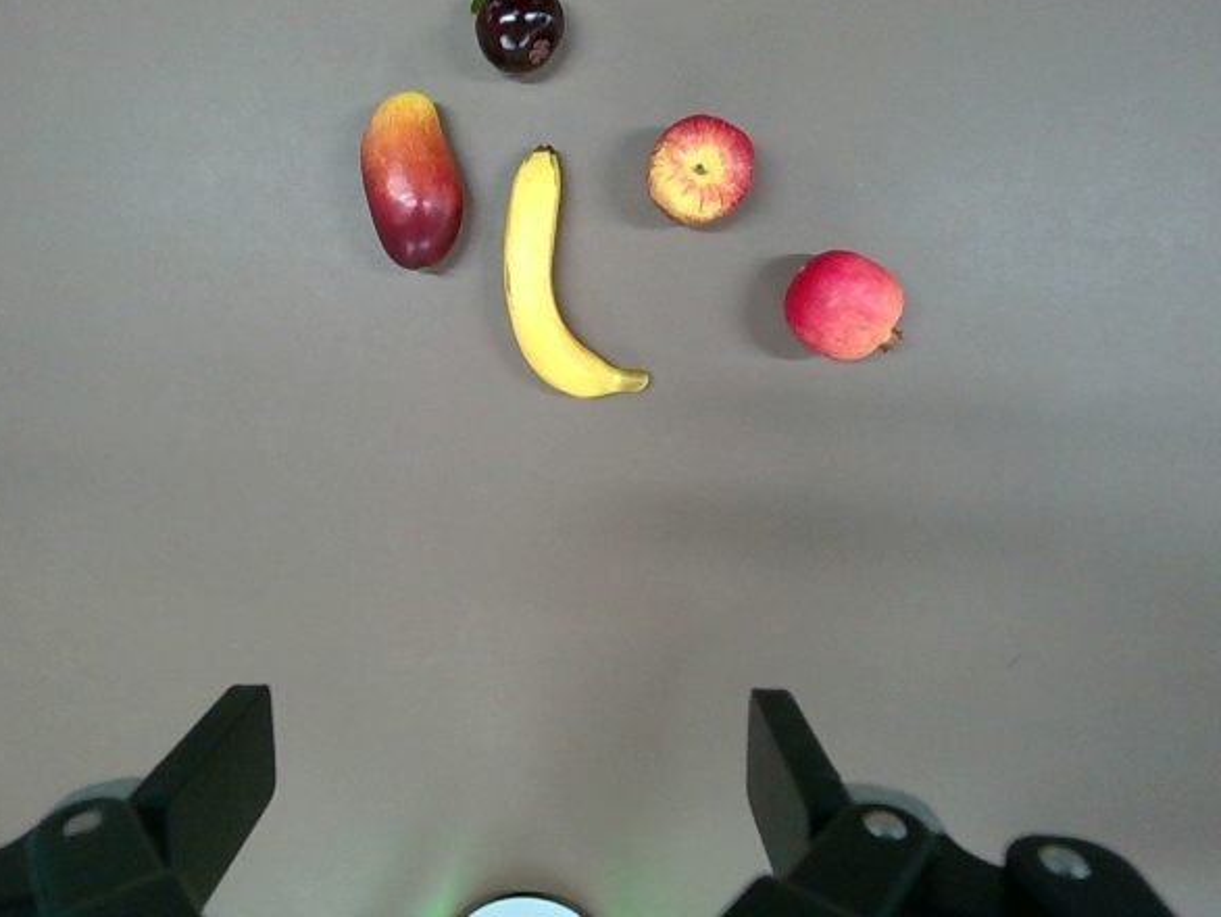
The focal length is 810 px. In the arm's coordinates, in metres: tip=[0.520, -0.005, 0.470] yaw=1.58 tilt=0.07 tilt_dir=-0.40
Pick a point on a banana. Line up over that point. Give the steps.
Banana: at (557, 355)
Going straight down, the gripper lands at: (565, 412)
Gap right in the image ≈ -0.005 m
Gap up in the image ≈ 0.048 m
Image right, in the arm's axes = (cos(yaw), sin(yaw)) = (cos(1.58), sin(1.58)) = (-0.009, 1.000)
Image up, in the arm's axes = (-sin(yaw), cos(yaw)) = (-1.000, -0.009)
Move = gap right × image right + gap up × image up = -0.005 × (-0.009, 1.000) + 0.048 × (-1.000, -0.009) = (-0.048, -0.005) m
New position = tip + move = (0.520, -0.005) + (-0.048, -0.005) = (0.472, -0.010) m
Distance to move = √((-0.048)² + (-0.005)²) = 0.048 m
Lined up to begin with (within 0.02 m)? 0.048 ≥ 0.02, so no
